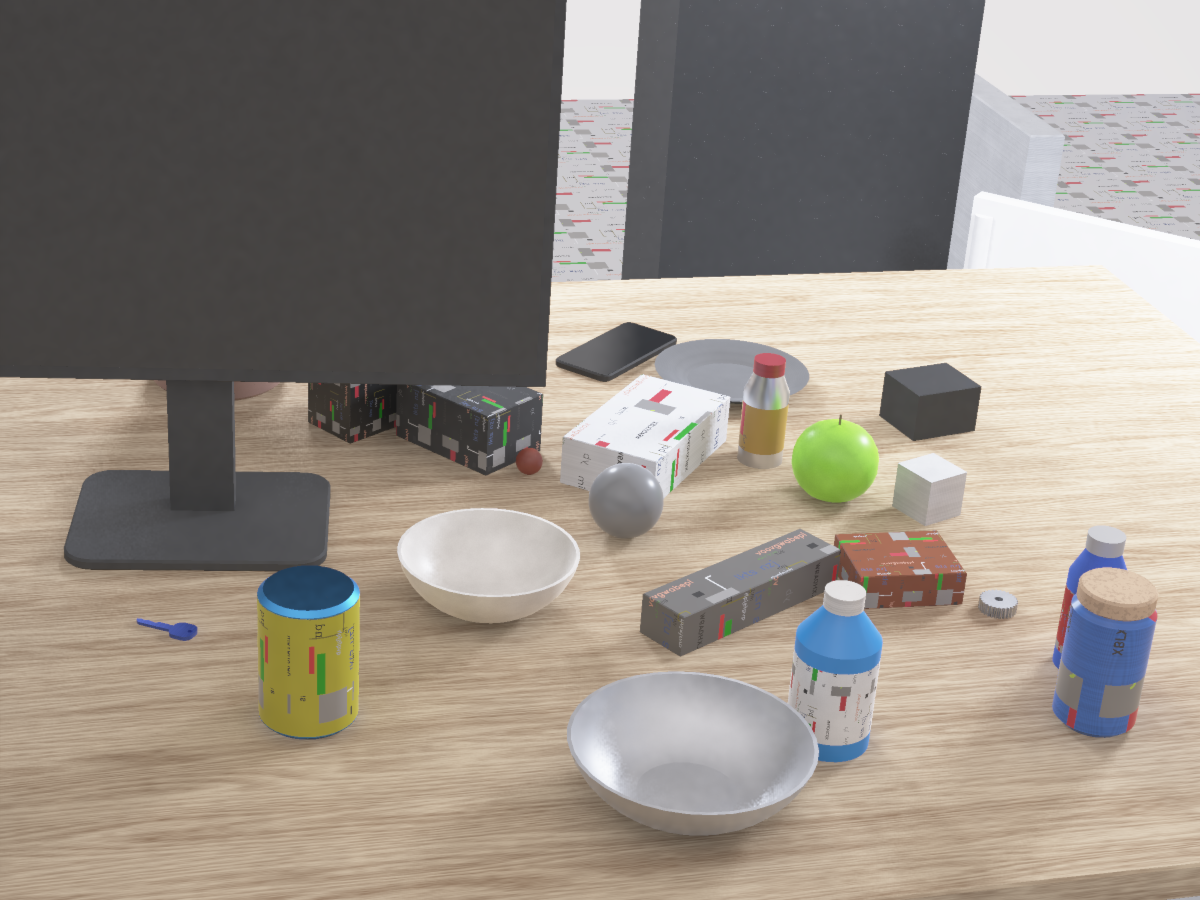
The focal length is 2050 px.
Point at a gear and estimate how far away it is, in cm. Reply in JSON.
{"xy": [997, 604], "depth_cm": 173.0}
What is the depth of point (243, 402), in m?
2.022
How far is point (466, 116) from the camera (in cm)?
164.8
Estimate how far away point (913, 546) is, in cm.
177.0
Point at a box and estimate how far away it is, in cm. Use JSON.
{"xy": [930, 401], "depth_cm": 202.3}
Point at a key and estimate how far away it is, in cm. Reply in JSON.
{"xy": [174, 630], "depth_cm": 162.5}
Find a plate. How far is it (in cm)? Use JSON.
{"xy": [723, 366], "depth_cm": 216.5}
